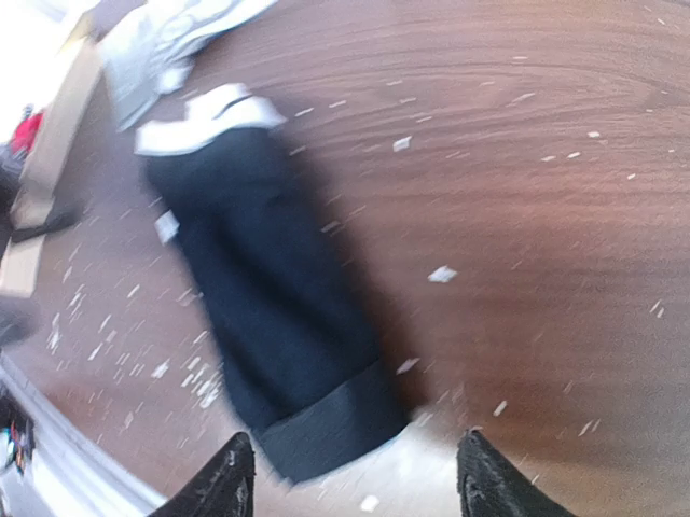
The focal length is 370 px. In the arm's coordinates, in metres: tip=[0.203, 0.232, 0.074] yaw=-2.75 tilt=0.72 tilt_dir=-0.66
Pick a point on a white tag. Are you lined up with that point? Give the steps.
White tag: pixel (168, 220)
Spot straight below the gripper: (416, 405)
Error right in the picture ≈ -0.141 m
Error up in the picture ≈ 0.101 m
Picture right, in the arm's axes = (cos(yaw), sin(yaw)) = (cos(-2.75), sin(-2.75)) = (-0.924, -0.382)
Picture up, in the arm's axes = (-sin(yaw), cos(yaw)) = (0.382, -0.924)
Move = error right · picture right + error up · picture up = -0.141 · (-0.924, -0.382) + 0.101 · (0.382, -0.924) = (0.169, -0.039) m
New position = tip + move = (0.203, 0.232) + (0.169, -0.039) = (0.372, 0.193) m
Distance to move = √(0.169² + (-0.039)²) = 0.173 m
Lined up (within 0.02 m)? 0.173 ≥ 0.02, so no
